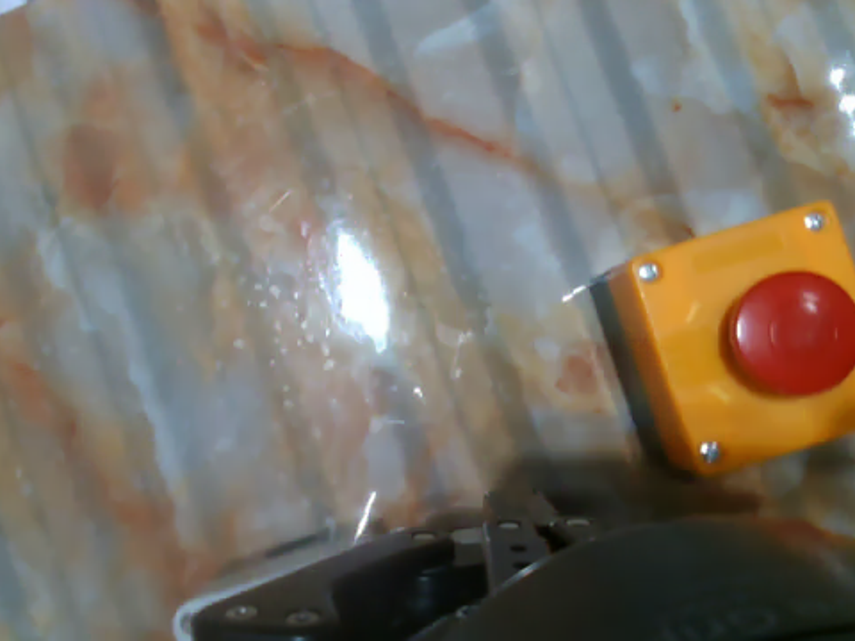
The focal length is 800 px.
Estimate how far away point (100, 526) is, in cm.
34.2
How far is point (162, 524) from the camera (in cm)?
34.1
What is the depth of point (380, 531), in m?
0.336
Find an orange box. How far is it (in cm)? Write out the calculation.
Pixel: (741, 339)
Edges: (718, 233), (785, 453)
Span in the image = sqrt((785 - 718)**2 + (453 - 233)**2) = 230 px
Physical span ~ 7.7 cm
Distance = focal length * physical span / span in the image = 800 * 7.7 / 230 = 26.8 cm
